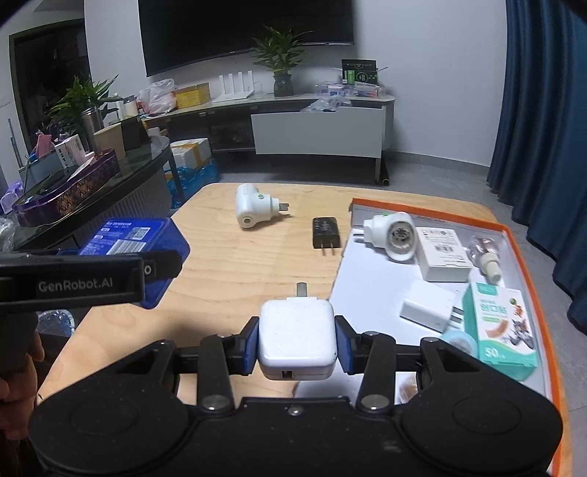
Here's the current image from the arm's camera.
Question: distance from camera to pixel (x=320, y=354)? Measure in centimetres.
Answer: 11.2

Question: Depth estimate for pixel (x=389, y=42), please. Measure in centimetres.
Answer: 104.3

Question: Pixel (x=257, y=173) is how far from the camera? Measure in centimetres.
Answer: 144.6

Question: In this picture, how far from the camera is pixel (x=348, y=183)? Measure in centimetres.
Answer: 129.4

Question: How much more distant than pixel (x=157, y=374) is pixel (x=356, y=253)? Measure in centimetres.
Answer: 26.2

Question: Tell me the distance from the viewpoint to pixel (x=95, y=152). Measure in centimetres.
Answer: 56.0

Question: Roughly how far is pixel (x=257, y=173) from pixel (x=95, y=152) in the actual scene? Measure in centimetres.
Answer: 96.5

